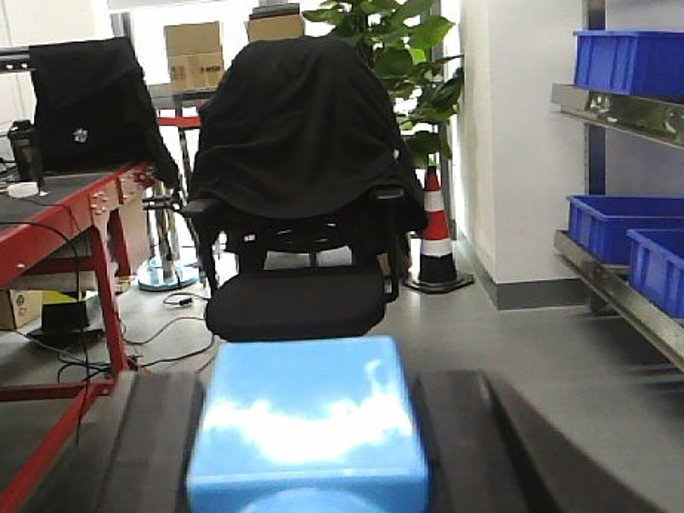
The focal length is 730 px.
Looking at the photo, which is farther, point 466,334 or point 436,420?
point 466,334

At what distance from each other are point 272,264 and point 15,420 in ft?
3.077

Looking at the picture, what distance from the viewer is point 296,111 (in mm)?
2142

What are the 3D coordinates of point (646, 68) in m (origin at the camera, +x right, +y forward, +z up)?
(0.767, 1.908, 0.477)

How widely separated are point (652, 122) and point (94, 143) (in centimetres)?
166.3

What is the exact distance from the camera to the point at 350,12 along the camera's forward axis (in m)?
3.028

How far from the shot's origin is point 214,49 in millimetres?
3022

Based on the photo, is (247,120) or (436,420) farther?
(247,120)

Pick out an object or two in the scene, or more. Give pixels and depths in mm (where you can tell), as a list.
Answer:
- light blue block [307,457]: 85 mm
- traffic cone [431,235]
- plant [386,18]: 3043 mm

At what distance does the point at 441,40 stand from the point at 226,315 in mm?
1873

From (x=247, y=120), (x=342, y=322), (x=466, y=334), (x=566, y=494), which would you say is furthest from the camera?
(x=466, y=334)

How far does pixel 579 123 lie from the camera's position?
262.1cm

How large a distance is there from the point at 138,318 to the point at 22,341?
1.500 feet

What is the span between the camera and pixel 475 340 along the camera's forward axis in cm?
260.2

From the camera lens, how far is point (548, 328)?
8.673 ft

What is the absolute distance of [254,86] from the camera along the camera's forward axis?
7.048ft

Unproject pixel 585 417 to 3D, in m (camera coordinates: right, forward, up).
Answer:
(0.657, 2.079, -0.436)

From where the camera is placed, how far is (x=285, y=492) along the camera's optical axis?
0.082 metres
